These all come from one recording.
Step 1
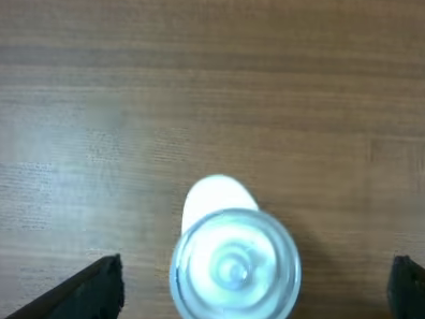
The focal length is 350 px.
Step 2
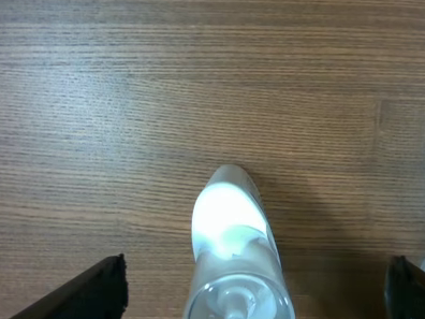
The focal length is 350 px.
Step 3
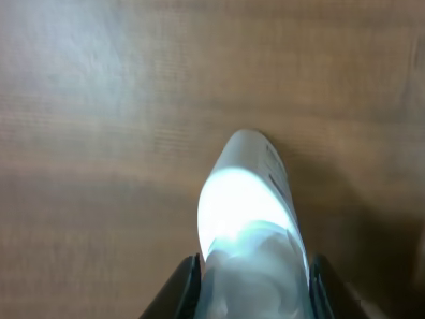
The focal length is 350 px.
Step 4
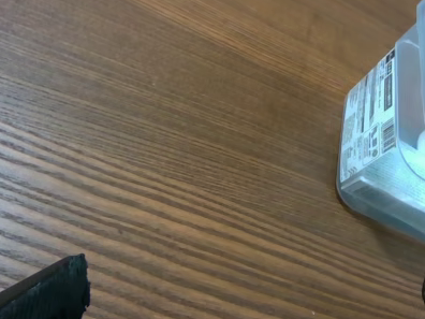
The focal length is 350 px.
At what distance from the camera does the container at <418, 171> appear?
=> About 205 mm
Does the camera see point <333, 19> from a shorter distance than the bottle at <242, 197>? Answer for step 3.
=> No
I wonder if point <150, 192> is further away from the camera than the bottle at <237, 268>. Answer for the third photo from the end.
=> Yes
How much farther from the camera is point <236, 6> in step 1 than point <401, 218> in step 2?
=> 35 mm
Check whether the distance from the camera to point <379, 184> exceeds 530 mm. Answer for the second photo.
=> No
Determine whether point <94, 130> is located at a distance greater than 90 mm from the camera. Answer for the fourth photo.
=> Yes
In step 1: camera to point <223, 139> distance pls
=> About 234 mm
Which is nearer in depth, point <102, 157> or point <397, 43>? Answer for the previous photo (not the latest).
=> Point <397, 43>
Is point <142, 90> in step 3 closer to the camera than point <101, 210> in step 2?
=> Yes
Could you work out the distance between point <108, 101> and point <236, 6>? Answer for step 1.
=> About 116 mm
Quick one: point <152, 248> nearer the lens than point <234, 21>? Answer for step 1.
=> Yes
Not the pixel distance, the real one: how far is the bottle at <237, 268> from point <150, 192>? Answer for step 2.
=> About 150 mm
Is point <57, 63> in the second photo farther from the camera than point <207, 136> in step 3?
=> Yes
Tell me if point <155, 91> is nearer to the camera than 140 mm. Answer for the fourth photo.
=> No
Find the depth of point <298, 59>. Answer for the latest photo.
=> About 289 mm
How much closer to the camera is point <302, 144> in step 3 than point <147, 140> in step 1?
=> 37 mm
